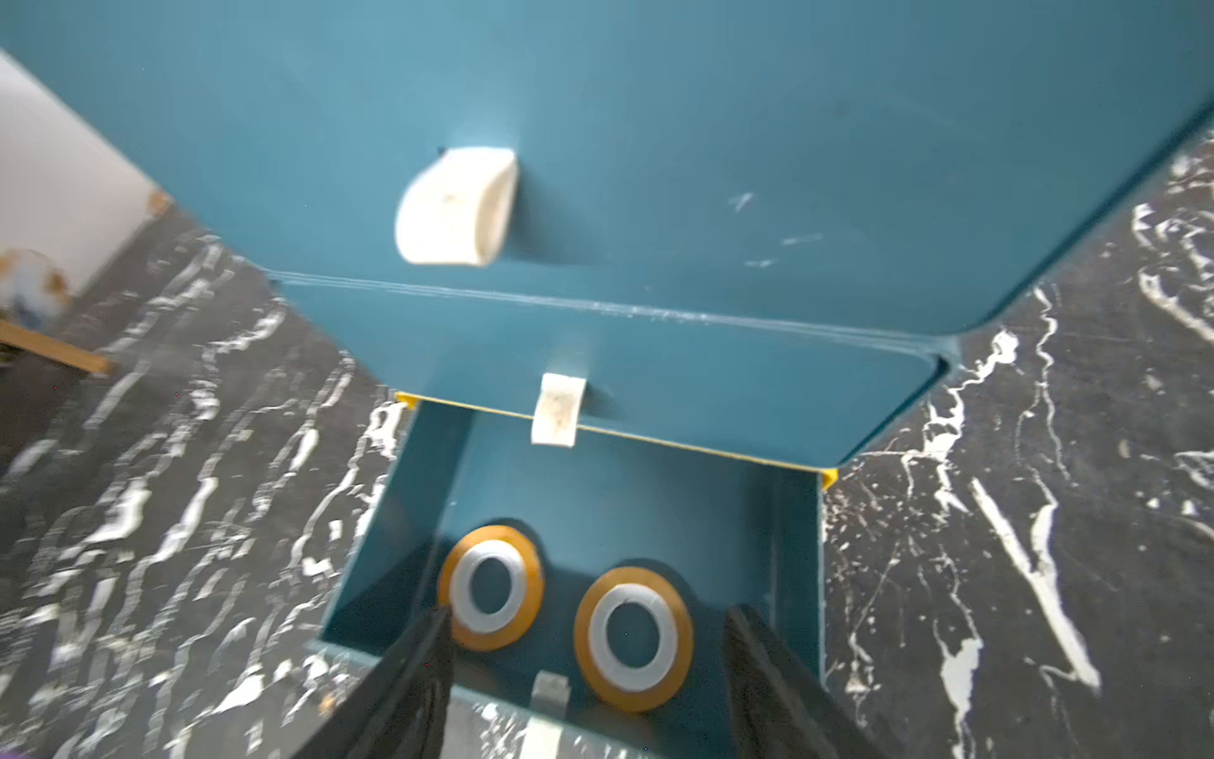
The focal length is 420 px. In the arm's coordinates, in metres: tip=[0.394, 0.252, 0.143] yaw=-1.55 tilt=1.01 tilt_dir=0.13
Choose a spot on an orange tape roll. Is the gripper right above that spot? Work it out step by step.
Orange tape roll: at (482, 630)
Spot straight below the gripper: (636, 644)
Offset right in the image ≈ -0.077 m
Offset up in the image ≈ 0.006 m
Image right, in the arm's axes = (cos(yaw), sin(yaw)) = (cos(-1.55), sin(-1.55)) = (0.021, -1.000)
Image up, in the arm's axes = (-sin(yaw), cos(yaw)) = (1.000, 0.021)
Move = offset right * image right + offset up * image up = -0.077 * (0.021, -1.000) + 0.006 * (1.000, 0.021) = (0.004, 0.077) m
Goal = tip + move = (0.394, 0.252) + (0.004, 0.077) = (0.398, 0.329) m
Distance to move = sqrt(0.004^2 + 0.077^2) = 0.077 m
Lined up (within 0.02 m)? 0.077 >= 0.02, so no
